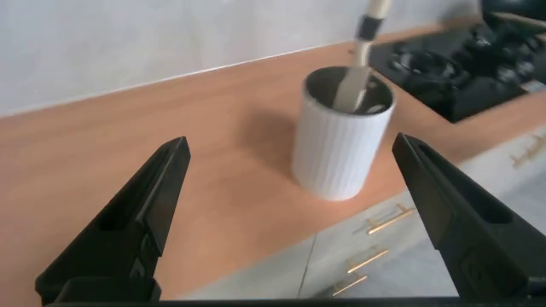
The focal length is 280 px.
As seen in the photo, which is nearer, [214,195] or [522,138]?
[214,195]

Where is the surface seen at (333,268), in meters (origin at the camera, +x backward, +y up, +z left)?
(-0.728, -0.302, -0.164)

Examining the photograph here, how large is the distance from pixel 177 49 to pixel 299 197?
0.527m

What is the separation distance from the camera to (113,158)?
0.553 metres

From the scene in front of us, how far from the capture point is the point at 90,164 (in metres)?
0.540

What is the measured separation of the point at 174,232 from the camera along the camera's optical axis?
0.450 metres

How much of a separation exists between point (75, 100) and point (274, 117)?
0.496 m

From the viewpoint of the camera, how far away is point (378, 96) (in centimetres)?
44.1

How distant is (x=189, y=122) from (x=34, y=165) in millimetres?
310

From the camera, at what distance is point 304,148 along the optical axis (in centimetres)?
46.3

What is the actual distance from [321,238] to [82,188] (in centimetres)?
45.2

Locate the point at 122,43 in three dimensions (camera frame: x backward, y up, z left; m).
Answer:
(-0.672, 0.273, 0.366)

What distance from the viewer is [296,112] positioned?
680 mm

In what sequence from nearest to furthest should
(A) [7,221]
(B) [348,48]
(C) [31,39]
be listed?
1. (A) [7,221]
2. (C) [31,39]
3. (B) [348,48]

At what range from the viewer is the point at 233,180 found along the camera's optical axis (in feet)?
1.740

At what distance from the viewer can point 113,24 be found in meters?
0.634

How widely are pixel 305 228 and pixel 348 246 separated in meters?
0.245

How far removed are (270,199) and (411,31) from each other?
979 millimetres

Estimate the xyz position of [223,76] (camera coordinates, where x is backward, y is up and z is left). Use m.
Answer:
(-0.784, 0.224, 0.135)

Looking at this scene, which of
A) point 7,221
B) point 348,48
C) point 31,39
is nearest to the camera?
point 7,221

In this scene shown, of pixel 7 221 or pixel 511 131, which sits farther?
pixel 511 131

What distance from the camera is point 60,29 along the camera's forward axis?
0.596 metres

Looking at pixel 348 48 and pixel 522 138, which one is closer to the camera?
pixel 522 138
